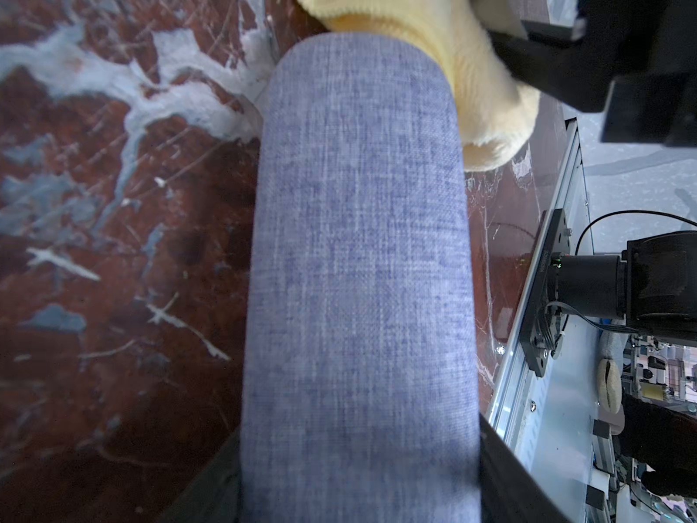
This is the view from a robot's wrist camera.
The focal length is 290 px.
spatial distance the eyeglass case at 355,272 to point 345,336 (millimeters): 14
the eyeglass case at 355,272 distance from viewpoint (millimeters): 71
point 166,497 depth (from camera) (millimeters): 84
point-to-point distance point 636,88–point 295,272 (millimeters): 109
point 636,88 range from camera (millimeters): 80
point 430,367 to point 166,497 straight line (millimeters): 80
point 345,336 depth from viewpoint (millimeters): 68
